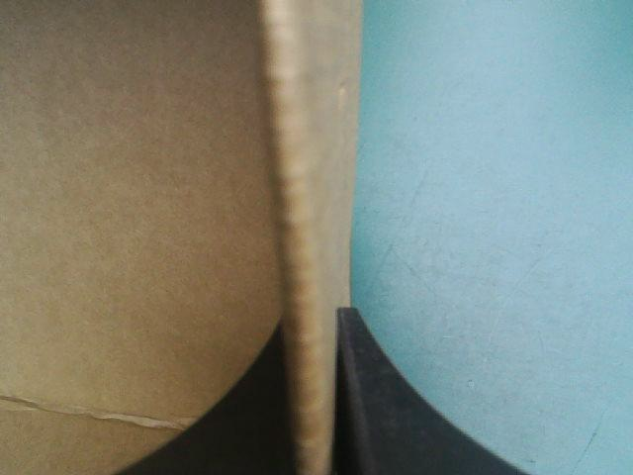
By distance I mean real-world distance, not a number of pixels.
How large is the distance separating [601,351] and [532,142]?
13.2 centimetres

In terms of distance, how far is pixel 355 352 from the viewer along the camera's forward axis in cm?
9.5

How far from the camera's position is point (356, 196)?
1.047 ft

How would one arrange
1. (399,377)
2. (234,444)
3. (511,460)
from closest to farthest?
(234,444)
(399,377)
(511,460)

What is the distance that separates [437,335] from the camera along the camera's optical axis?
29.3cm

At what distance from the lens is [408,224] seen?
312mm

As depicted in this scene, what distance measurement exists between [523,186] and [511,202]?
1.3 cm

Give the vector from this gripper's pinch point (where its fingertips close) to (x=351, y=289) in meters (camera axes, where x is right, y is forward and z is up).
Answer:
(0.021, 0.182, -0.015)

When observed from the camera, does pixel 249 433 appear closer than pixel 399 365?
Yes

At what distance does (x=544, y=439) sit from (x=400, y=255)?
0.128 metres

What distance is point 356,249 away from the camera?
0.311m

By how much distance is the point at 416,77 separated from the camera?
1.101ft

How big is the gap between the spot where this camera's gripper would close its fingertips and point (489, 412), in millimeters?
202

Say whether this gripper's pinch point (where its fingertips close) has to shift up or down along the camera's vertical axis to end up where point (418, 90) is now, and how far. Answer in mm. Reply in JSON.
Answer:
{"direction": "up", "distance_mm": 116}

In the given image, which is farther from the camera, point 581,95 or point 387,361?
point 581,95

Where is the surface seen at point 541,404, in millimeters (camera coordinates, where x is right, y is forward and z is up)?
(127, 278, -107)

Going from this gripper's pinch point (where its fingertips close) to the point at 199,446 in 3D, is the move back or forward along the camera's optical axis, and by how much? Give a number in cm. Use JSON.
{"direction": "back", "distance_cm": 5.8}

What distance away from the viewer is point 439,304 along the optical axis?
29.8cm

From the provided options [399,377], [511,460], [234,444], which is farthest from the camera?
[511,460]

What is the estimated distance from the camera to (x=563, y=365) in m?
0.282

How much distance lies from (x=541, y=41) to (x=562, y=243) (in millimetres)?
140

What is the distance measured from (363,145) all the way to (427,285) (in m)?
0.101

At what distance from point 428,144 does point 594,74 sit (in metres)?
0.118

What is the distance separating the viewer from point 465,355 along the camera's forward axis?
289 millimetres

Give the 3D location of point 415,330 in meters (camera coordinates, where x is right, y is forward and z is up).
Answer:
(0.061, 0.295, -0.070)

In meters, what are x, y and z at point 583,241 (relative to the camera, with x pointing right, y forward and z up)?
(0.161, 0.297, -0.017)

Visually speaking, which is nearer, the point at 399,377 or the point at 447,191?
the point at 399,377
